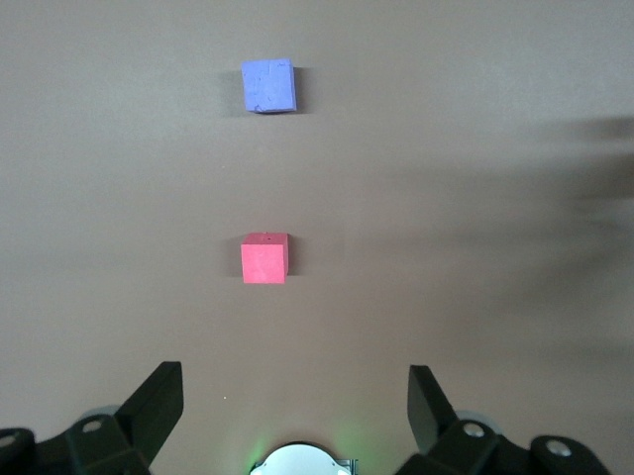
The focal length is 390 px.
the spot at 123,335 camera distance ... 64.7 cm
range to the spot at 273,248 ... 54.0 cm
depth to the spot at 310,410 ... 68.1 cm
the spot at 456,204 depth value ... 57.6 cm
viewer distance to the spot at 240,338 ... 64.5 cm
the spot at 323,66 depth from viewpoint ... 52.7 cm
